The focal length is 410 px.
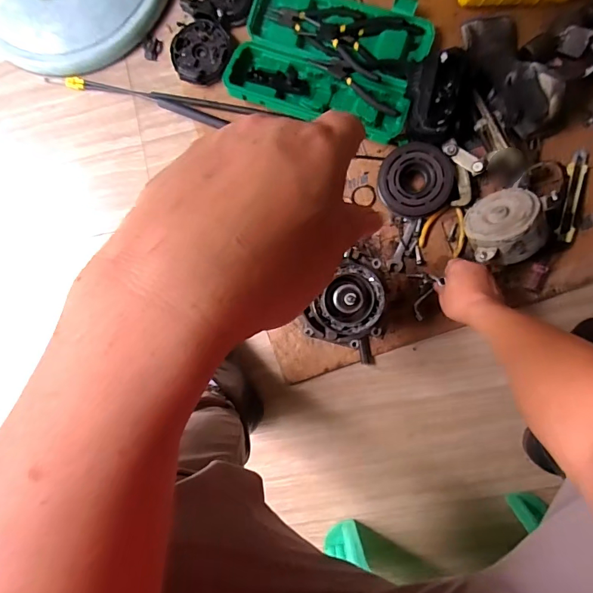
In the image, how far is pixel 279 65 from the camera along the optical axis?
2.198ft

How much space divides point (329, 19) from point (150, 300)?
0.701 meters

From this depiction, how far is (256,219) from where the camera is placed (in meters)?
0.132

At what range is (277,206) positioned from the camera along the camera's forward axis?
13.7 centimetres

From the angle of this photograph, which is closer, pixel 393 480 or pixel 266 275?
pixel 266 275

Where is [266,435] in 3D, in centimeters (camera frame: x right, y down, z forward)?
(-5.1, 23.9, 70.2)

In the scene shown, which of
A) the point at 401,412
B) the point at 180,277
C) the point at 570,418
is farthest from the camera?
the point at 401,412

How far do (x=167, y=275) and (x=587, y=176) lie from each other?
0.737m

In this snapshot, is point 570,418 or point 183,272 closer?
point 183,272

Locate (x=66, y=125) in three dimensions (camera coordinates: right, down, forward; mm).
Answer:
(-415, -308, 729)

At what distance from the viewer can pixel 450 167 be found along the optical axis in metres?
0.630

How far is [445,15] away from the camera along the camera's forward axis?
2.168 feet

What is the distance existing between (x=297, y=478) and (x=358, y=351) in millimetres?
248

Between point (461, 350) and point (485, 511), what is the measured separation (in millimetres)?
261

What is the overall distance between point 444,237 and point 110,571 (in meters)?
0.639

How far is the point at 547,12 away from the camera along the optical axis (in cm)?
63.7

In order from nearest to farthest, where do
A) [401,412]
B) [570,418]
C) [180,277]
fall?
[180,277] → [570,418] → [401,412]

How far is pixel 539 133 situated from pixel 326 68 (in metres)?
0.346

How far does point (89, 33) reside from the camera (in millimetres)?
693

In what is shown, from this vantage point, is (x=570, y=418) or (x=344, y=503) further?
(x=344, y=503)

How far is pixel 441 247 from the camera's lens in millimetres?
663

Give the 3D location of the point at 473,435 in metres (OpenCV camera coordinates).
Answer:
(0.296, 0.233, 0.687)

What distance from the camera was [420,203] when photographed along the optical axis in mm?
632
